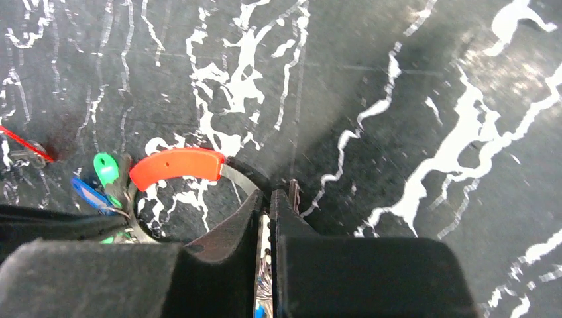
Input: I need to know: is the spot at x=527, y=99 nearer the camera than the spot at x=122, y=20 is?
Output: yes
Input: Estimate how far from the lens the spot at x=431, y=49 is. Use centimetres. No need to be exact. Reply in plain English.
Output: 11 centimetres.
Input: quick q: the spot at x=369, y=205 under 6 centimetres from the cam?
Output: no
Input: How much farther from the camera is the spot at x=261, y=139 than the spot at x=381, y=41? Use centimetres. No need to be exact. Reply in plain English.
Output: The spot at x=261, y=139 sits 4 centimetres further back.
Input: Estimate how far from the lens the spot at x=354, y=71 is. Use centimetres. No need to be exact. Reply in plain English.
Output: It's roughly 12 centimetres from the lens.
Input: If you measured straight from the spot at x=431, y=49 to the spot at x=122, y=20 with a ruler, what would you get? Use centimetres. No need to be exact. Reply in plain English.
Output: That's roughly 16 centimetres.
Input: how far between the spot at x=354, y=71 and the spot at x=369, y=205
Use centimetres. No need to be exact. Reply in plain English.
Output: Best guess: 6 centimetres.
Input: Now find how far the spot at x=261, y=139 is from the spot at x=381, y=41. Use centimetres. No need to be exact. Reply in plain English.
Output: approx 7 centimetres
